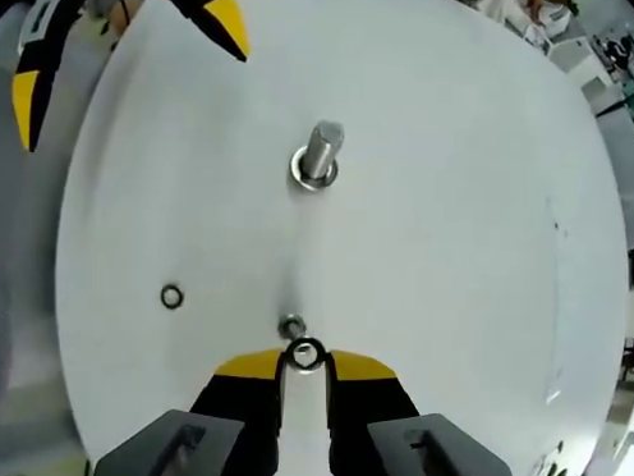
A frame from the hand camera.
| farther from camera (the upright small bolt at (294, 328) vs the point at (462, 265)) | the point at (462, 265) |
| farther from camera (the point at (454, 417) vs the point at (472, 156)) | the point at (472, 156) |
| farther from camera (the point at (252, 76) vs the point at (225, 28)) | the point at (252, 76) |
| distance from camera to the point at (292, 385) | 18 cm |
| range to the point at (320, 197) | 21 cm |
